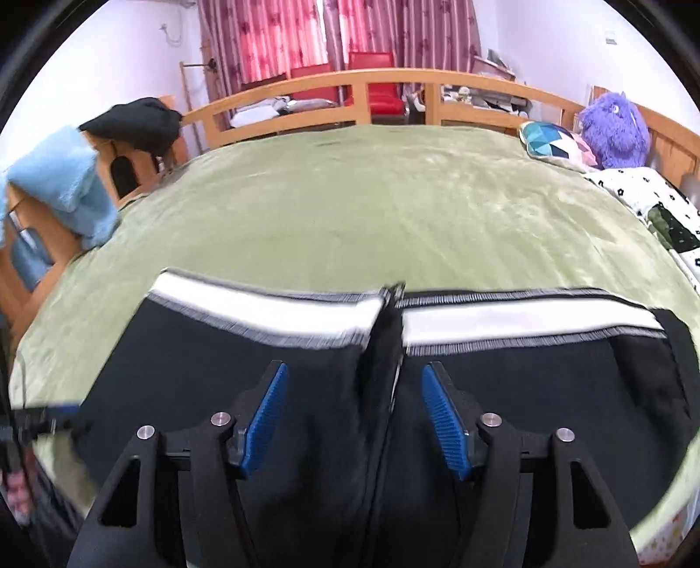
**Question:** What's the camera's distance to the surface at (312,308), in centimeters? Roughly is fine. Digits only.
**Answer:** 23

**Question:** how about the surface at (294,278), is it farther than 70 cm from the camera
**Answer:** nope

**Question:** The surface at (205,265): less than 20 cm from camera?
**Answer:** nope

**Question:** Based on this photo, what's the distance between the surface at (312,308) and the surface at (294,278), in centimeters? Roughly is fine. Digits only.
**Answer:** 10

**Question:** For the surface at (385,323) and the surface at (346,165), whose distance to the camera is larger?
**Answer:** surface at (346,165)

